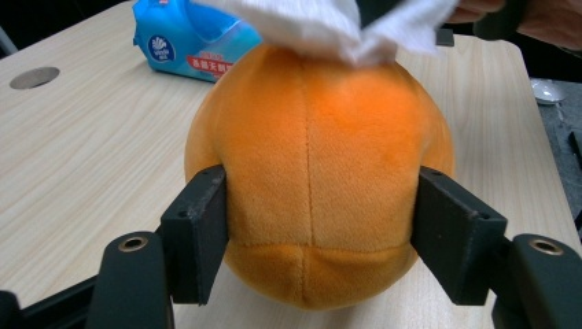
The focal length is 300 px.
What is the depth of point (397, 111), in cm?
8.1
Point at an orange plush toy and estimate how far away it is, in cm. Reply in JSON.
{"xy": [321, 129], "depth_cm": 7.7}
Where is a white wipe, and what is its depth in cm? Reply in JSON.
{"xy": [312, 26], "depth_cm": 8.3}
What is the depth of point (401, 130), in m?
0.081
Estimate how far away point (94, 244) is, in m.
0.189
